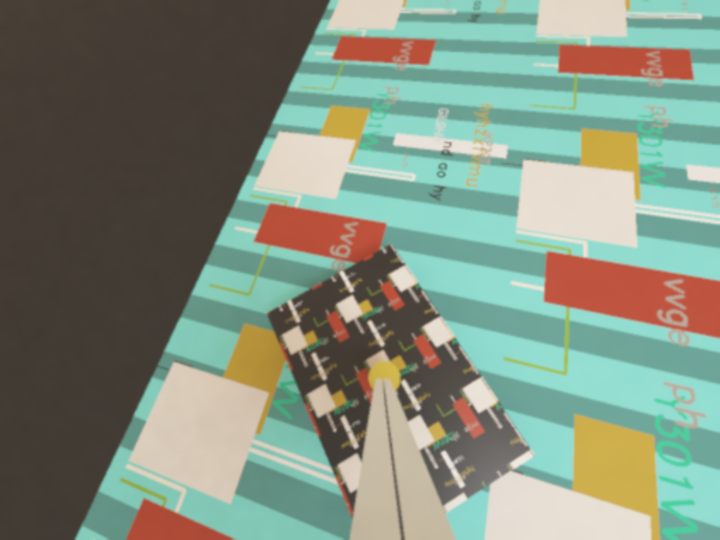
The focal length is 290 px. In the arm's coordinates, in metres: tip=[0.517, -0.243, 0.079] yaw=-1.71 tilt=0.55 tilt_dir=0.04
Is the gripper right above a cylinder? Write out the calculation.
Cylinder: at (384, 371)
Going straight down, the gripper lands at: (384, 386)
Error right in the image: about 0.001 m
Error up in the image: about 0.009 m
Image right, in the arm's axes = (cos(yaw), sin(yaw)) = (cos(-1.71), sin(-1.71)) = (-0.139, -0.990)
Image up, in the arm's axes = (-sin(yaw), cos(yaw)) = (0.990, -0.139)
Move = error right * image right + error up * image up = 0.001 * (-0.139, -0.990) + 0.009 * (0.990, -0.139) = (0.009, -0.002) m
Goal = tip + move = (0.517, -0.243) + (0.009, -0.002) = (0.526, -0.245) m
Length of the move = sqrt(0.009^2 + (-0.002)^2) = 0.009 m
Lined up (within 0.02 m)? 0.009 < 0.02, so yes
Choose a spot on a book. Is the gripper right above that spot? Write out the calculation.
Book: at (429, 366)
Going straight down, the gripper lands at: (384, 386)
Error right in the image: about 0.032 m
Error up in the image: about 0.014 m
Image right, in the arm's axes = (cos(yaw), sin(yaw)) = (cos(-1.71), sin(-1.71)) = (-0.139, -0.990)
Image up, in the arm's axes = (-sin(yaw), cos(yaw)) = (0.990, -0.139)
Move = error right * image right + error up * image up = 0.032 * (-0.139, -0.990) + 0.014 * (0.990, -0.139) = (0.009, -0.034) m
Goal = tip + move = (0.517, -0.243) + (0.009, -0.034) = (0.526, -0.277) m
Length of the move = sqrt(0.009^2 + (-0.034)^2) = 0.035 m
Lined up (within 0.02 m)? 0.035 >= 0.02, so no
